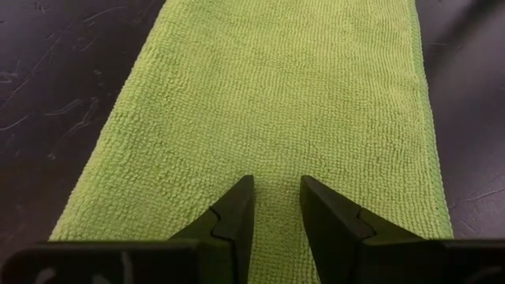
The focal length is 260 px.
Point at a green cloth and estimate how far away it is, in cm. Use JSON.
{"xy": [274, 93], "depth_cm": 13.3}
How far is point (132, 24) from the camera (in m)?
0.139
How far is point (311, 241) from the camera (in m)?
0.091
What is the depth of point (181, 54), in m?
0.133
